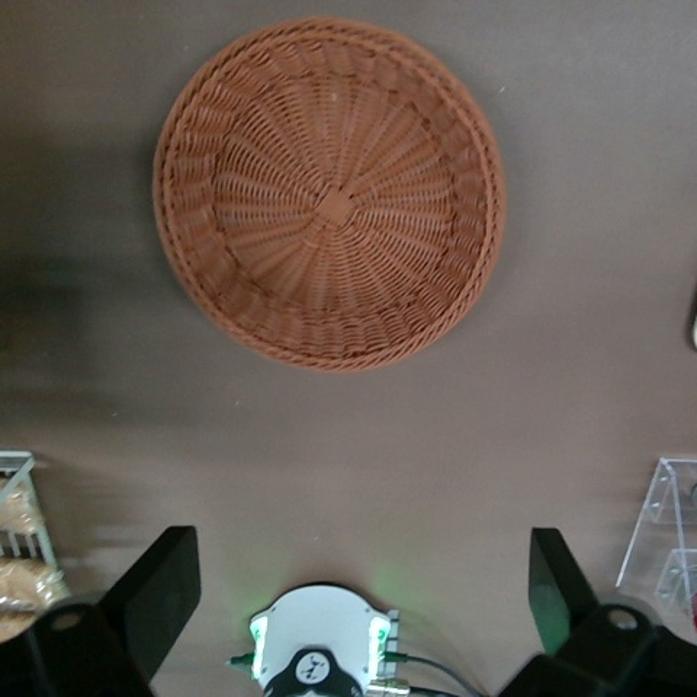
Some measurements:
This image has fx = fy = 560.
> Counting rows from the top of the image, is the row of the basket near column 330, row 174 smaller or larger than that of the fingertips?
smaller
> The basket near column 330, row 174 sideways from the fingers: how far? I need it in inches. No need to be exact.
left by 2 inches
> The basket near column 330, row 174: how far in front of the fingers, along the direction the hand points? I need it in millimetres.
367 millimetres
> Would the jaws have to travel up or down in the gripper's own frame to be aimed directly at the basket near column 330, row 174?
up
